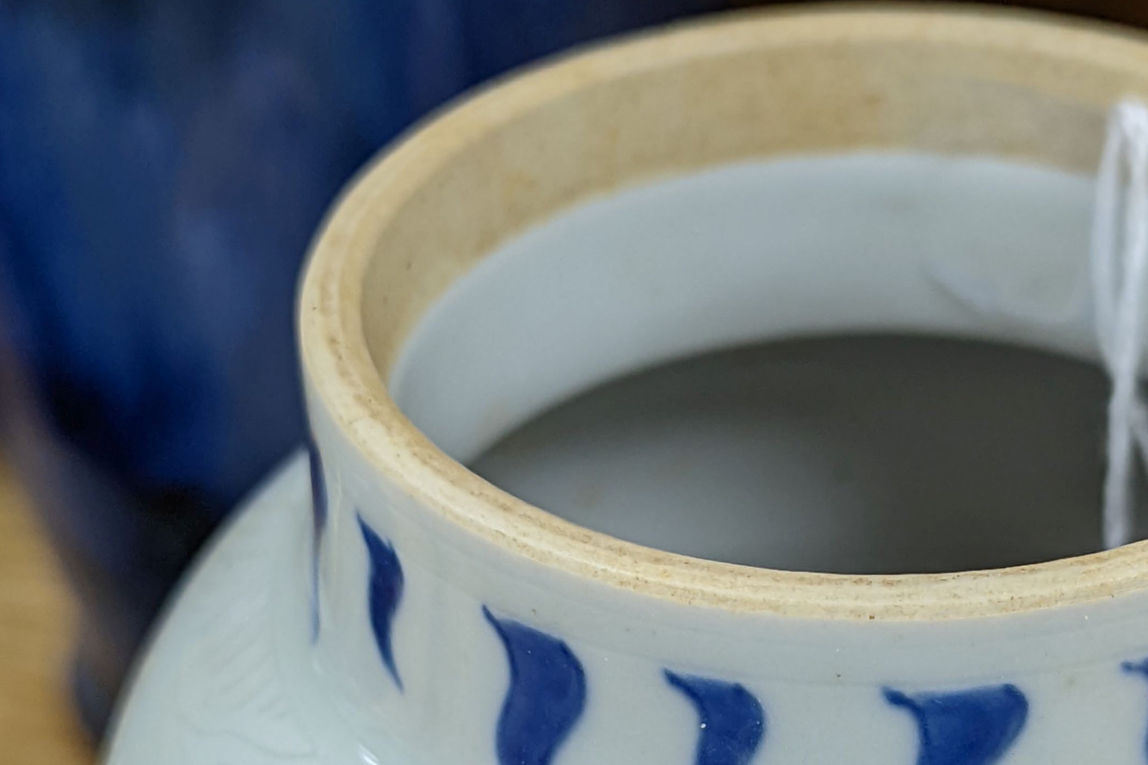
How wide is the white string tag @ (x=1130, y=319), for grasping purposes, in cm?
Answer:
0.4 cm.
hey which is further back, the white string tag @ (x=1130, y=319) or the unglazed buff rim @ (x=880, y=594)
[A] the unglazed buff rim
[B] the white string tag
Answer:
[B]
